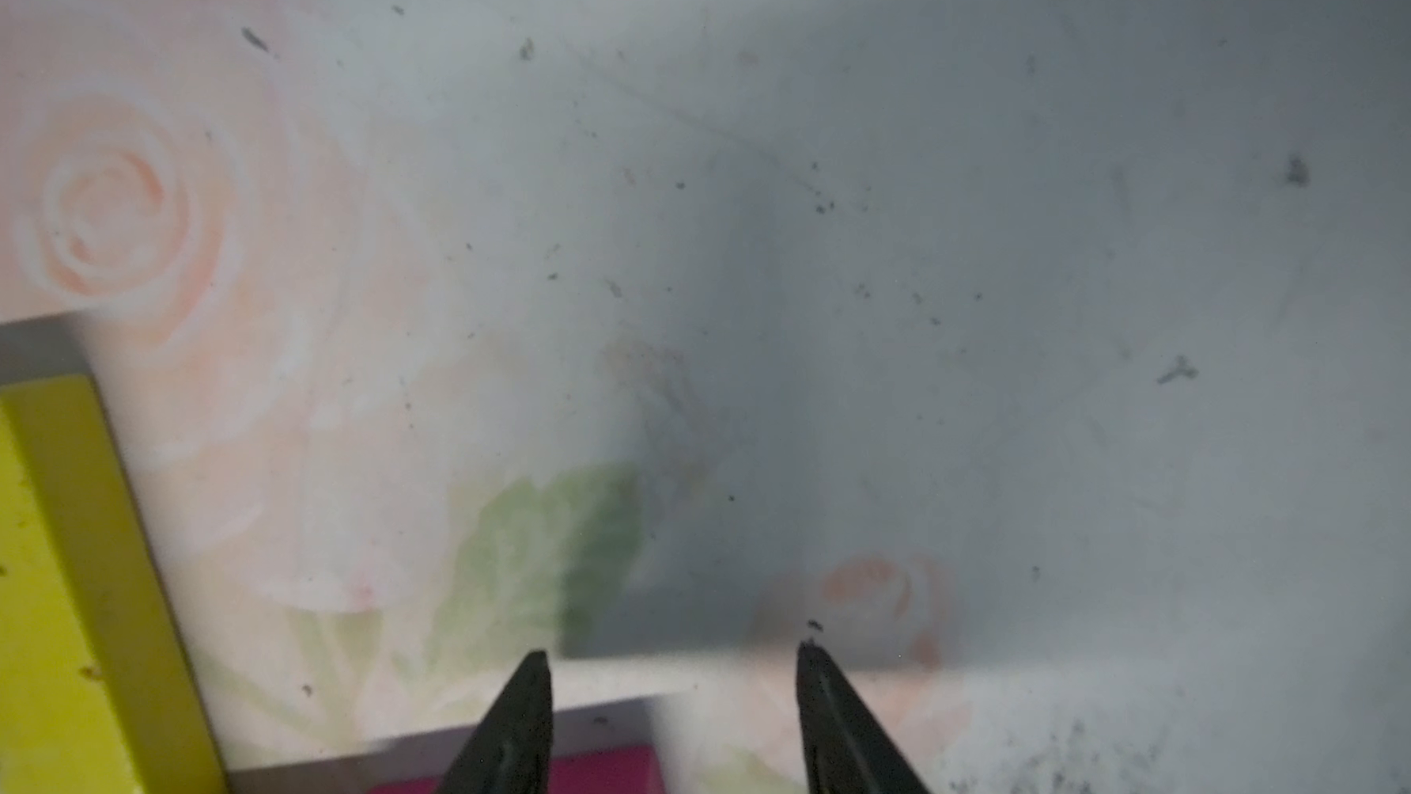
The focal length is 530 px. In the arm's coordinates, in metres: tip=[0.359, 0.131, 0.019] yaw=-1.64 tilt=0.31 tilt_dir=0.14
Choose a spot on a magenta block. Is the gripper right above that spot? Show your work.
Magenta block: pixel (610, 786)
Where the gripper would land: (660, 640)
Error right in the picture ≈ -0.009 m
Error up in the picture ≈ -0.023 m
Picture right, in the arm's axes = (cos(yaw), sin(yaw)) = (cos(-1.64), sin(-1.64)) = (-0.069, -0.998)
Picture up, in the arm's axes = (-sin(yaw), cos(yaw)) = (0.998, -0.069)
Move = error right × picture right + error up × picture up = -0.009 × (-0.069, -0.998) + (-0.023) × (0.998, -0.069) = (-0.022, 0.011) m
New position = tip + move = (0.359, 0.131) + (-0.022, 0.011) = (0.337, 0.142) m
Length of the move = √((-0.022)² + 0.011²) = 0.025 m
Lined up (within 0.02 m)? 0.025 ≥ 0.02, so no
